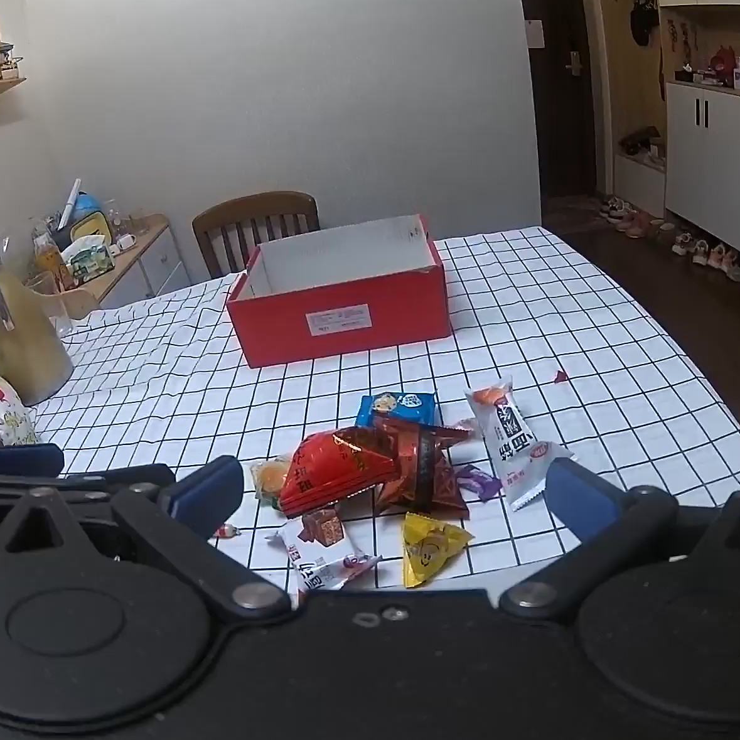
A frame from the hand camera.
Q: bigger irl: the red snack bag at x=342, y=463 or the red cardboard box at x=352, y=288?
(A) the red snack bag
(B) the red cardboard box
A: B
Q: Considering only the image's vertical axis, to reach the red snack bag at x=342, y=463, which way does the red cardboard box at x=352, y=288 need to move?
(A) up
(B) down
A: B
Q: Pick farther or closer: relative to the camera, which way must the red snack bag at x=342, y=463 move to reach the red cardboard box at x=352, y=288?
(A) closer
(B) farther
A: B
